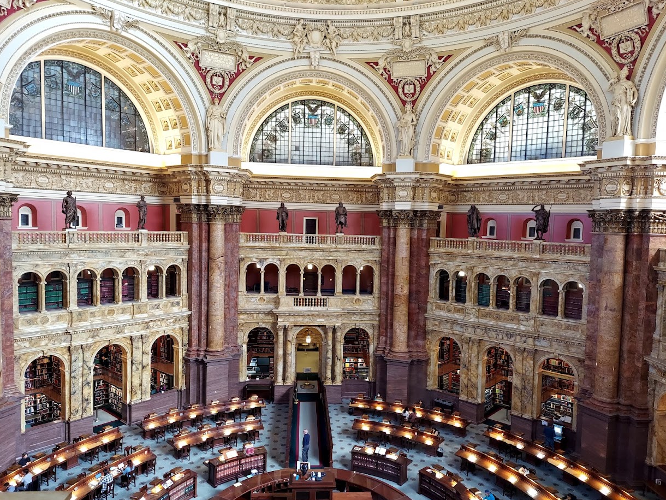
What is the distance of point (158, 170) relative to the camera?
94.5ft

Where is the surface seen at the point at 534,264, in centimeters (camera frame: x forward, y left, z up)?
(2516, -1057, -74)

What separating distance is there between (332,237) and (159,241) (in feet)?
33.7

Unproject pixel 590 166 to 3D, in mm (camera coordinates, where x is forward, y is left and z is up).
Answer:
(22029, -11834, 3842)

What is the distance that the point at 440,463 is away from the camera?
22944 millimetres

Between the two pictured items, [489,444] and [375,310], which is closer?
[489,444]

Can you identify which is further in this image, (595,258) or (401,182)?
(401,182)

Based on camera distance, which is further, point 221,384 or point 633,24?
point 221,384

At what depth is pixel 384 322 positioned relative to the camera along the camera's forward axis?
3007cm

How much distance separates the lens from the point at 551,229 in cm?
2737

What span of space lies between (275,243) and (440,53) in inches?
581

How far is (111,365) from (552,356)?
24844mm

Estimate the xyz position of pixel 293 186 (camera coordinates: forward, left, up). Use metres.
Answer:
(32.00, 2.61, 4.24)

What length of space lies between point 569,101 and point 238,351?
2451 centimetres

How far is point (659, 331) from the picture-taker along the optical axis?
2034 centimetres

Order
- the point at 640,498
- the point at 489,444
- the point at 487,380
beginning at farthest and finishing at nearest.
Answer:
the point at 487,380
the point at 489,444
the point at 640,498

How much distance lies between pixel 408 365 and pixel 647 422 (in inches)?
486

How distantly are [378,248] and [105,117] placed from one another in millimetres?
18071

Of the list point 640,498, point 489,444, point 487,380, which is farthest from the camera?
point 487,380

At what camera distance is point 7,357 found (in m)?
20.9

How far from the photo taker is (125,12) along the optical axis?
79.9ft

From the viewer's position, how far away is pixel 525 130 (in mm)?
29455

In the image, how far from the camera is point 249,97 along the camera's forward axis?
92.6 feet
